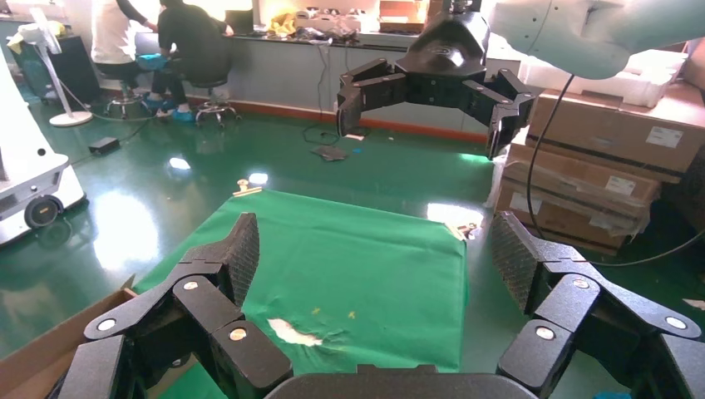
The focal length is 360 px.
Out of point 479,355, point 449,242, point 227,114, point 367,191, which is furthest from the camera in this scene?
point 227,114

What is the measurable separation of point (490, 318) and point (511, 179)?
0.762m

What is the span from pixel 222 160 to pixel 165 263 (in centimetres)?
217.8

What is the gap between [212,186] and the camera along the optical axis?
7.938ft

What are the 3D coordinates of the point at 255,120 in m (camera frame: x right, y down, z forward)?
(-0.942, -0.808, 3.481)

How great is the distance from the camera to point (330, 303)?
0.645m

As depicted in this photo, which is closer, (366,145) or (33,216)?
(33,216)

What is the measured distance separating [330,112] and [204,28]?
4.147 feet

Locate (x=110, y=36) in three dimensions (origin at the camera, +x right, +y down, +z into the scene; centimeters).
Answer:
(-217.2, -149.2, 319.8)

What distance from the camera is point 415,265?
0.739m

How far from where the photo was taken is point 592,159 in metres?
1.642

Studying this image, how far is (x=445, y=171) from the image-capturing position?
2654 mm

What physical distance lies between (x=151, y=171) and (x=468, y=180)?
2248 millimetres

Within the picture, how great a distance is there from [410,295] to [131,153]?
286.5 centimetres

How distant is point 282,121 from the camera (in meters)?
3.432

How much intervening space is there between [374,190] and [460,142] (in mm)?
1179

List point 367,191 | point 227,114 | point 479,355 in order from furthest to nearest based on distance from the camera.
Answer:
point 227,114 > point 367,191 > point 479,355

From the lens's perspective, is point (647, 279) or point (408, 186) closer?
point (647, 279)

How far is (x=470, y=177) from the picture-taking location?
2.578m

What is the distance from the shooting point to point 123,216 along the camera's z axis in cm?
210.2

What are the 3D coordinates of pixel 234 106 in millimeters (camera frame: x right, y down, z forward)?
(-1222, -1002, 3719)

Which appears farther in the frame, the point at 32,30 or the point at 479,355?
the point at 32,30

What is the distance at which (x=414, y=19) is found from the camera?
302.8cm
